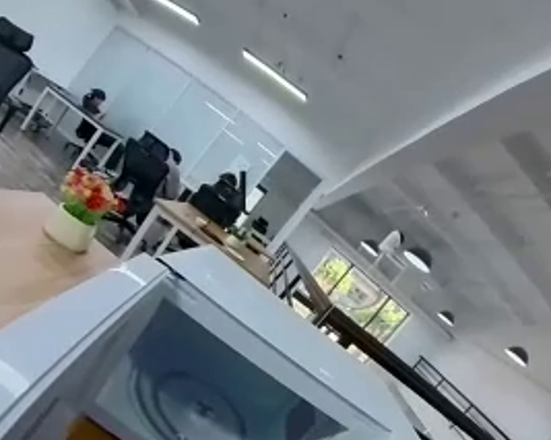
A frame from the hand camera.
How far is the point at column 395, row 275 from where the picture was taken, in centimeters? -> 544.2 cm
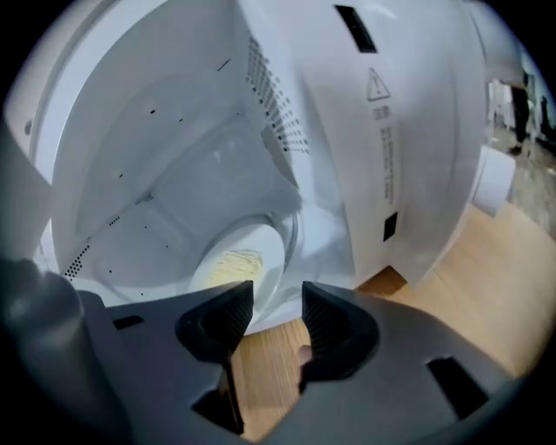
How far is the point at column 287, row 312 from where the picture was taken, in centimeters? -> 9.8 cm
